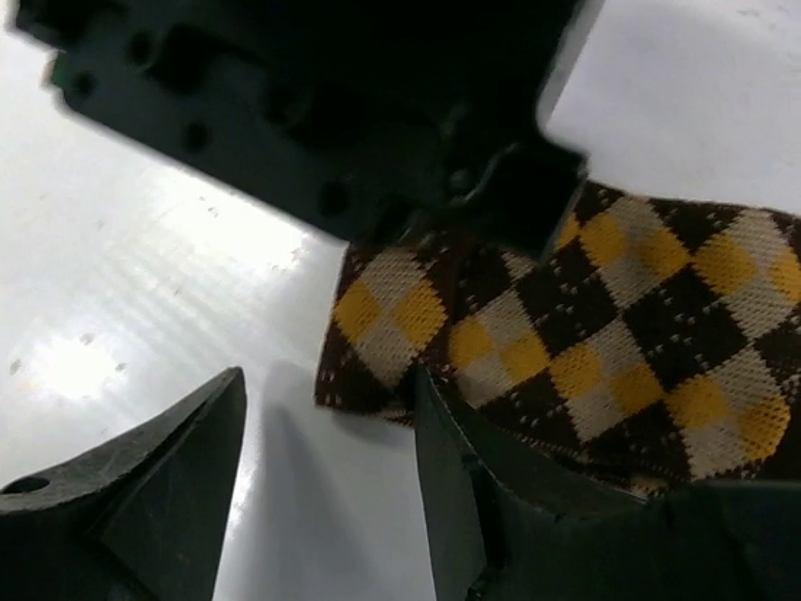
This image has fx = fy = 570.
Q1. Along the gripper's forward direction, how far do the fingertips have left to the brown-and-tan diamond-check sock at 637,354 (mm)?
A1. 6 mm

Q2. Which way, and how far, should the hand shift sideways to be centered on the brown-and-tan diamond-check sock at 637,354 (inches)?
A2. 3 in to the right

